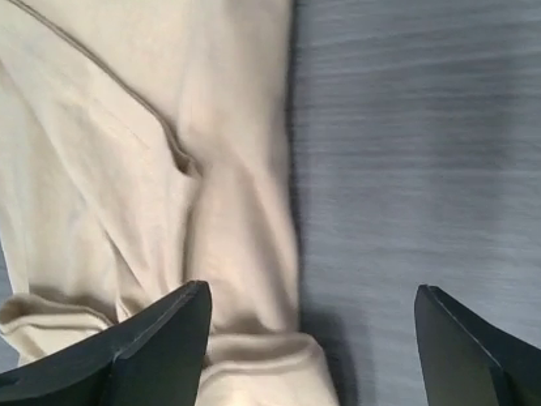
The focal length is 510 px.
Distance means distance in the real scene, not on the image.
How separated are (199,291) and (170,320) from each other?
0.080 ft

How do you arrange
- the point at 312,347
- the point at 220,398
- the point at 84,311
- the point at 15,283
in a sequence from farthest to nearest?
the point at 15,283
the point at 84,311
the point at 220,398
the point at 312,347

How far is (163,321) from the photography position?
10.7 cm

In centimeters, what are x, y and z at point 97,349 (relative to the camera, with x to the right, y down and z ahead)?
(-3.0, 2.6, 9.2)

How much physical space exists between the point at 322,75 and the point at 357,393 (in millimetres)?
150

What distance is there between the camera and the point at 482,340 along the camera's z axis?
0.299 ft

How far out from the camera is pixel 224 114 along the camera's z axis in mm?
240

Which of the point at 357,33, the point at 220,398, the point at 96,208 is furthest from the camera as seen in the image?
the point at 96,208

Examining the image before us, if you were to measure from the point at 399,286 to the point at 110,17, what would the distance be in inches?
7.55

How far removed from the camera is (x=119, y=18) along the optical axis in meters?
0.263

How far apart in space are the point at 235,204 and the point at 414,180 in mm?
87

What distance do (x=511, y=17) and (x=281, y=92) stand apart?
0.097 meters

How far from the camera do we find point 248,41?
22.7 centimetres

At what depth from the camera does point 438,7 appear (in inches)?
7.41

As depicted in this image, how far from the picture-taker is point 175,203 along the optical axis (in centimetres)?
25.2

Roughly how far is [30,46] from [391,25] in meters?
0.195

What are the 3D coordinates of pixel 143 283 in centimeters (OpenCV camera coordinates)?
(-6.7, 4.3, 27.8)

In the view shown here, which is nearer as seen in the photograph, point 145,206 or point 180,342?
point 180,342

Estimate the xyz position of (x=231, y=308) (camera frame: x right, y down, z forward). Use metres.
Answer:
(-0.019, 0.053, 0.258)

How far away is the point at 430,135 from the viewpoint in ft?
0.652

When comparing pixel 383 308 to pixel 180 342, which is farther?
pixel 383 308

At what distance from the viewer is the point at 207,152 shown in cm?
25.0

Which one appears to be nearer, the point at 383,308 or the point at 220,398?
the point at 383,308
